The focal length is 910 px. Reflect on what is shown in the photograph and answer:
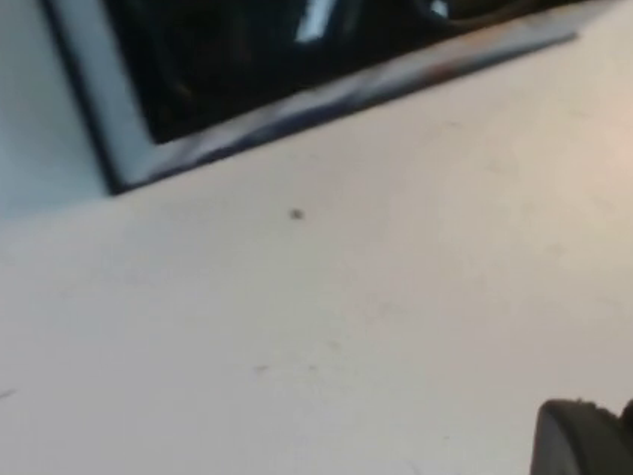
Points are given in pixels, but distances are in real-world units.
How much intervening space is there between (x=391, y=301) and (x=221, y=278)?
0.05 meters

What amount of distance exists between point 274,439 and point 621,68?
163 millimetres

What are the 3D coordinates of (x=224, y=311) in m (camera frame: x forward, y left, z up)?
(0.227, 0.023, -0.019)

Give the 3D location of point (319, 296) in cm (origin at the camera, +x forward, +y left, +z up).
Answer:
(23.7, -0.1, -1.6)

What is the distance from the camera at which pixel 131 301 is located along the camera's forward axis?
220 millimetres

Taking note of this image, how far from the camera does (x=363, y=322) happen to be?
239 millimetres

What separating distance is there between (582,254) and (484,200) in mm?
33

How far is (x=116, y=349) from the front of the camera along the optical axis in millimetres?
216

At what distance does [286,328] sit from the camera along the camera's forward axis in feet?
0.76

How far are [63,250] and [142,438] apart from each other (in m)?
0.05

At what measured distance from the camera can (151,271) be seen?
0.735 ft

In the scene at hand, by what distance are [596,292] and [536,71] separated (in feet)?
0.23

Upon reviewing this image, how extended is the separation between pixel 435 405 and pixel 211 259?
2.77 inches

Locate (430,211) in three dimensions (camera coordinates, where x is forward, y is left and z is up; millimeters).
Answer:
(255, -32, 7)

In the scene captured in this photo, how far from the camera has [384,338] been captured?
24.0cm

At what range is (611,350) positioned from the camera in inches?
10.34

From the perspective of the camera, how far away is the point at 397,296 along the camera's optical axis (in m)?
0.24

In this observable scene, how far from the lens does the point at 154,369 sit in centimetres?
21.8
